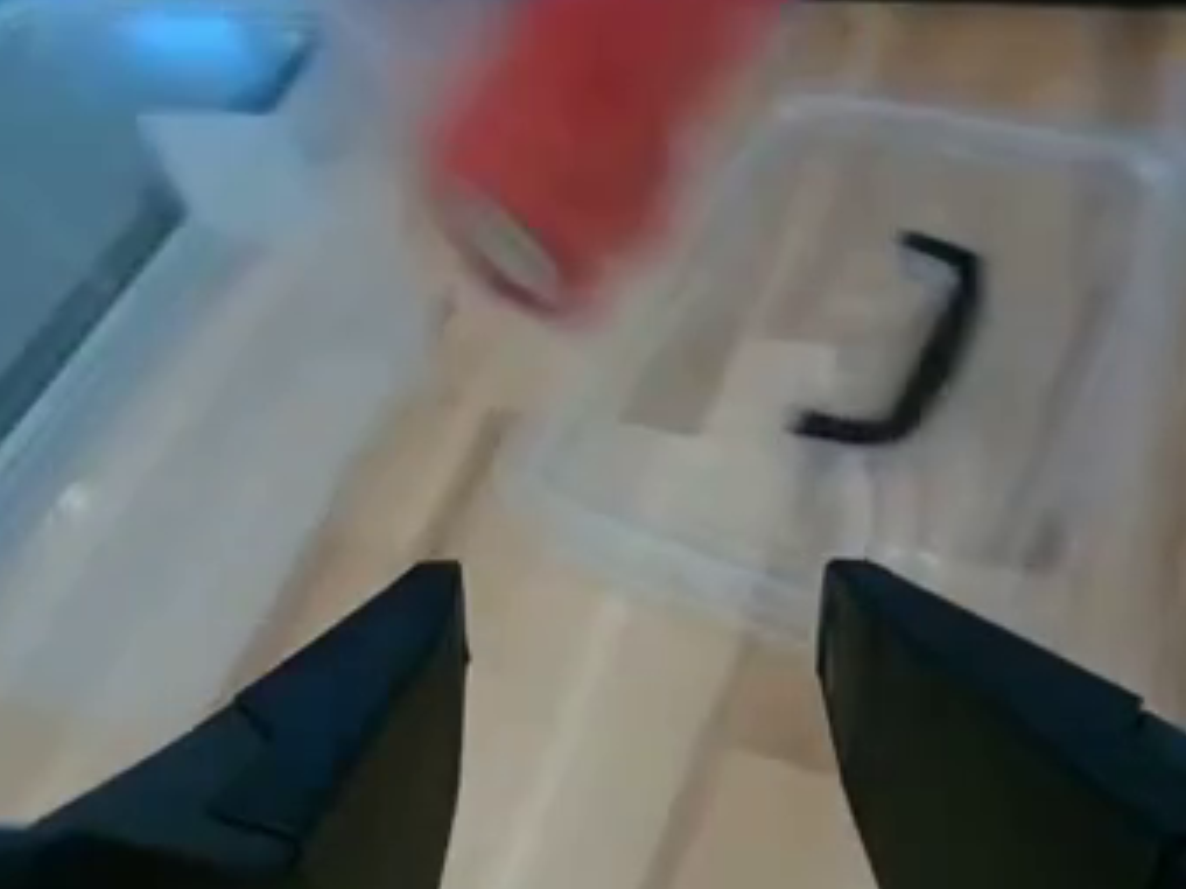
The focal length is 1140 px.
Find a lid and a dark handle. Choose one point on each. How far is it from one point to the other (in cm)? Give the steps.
Lid: pixel (869, 390), depth: about 41.4 cm
Dark handle: pixel (939, 358), depth: about 41.2 cm
Difference across the image: about 2.7 cm
Depth difference = 41.4 - 41.2 = 0.2 cm
Straight-line distance = sqrt(difference across the image^2 + depth difference^2) = sqrt(2.7^2 + 0.2^2) = 2.7 cm
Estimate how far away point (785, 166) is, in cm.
50.0
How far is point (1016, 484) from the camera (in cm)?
37.6
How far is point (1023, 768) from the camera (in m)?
0.066
